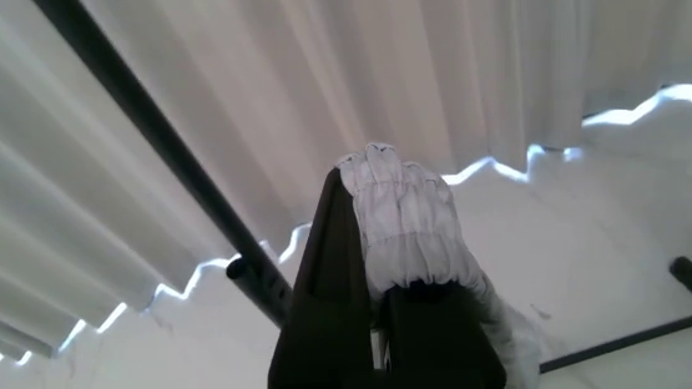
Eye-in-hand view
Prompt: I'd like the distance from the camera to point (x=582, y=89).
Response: Maybe 1137mm.

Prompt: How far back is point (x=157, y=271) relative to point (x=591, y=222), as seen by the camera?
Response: The gap is 208mm.

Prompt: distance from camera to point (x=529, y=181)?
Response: About 1277mm.

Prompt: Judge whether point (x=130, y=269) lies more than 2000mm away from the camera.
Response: No

